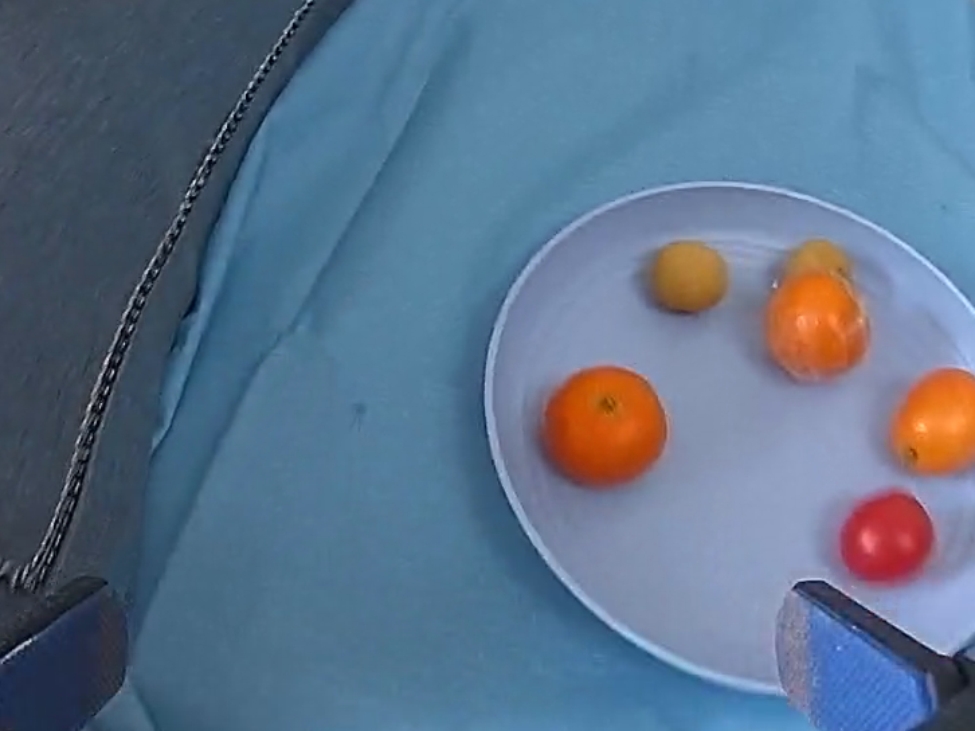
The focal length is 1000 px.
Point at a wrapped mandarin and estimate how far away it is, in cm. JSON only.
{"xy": [817, 324], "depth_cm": 32.0}
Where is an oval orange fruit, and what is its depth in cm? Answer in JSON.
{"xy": [947, 418], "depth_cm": 30.4}
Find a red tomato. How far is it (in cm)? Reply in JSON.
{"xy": [885, 535], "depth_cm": 28.8}
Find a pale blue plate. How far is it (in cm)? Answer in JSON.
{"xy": [595, 604], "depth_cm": 26.9}
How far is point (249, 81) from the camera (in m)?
0.365
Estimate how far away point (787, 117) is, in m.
0.414
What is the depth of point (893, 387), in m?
0.333
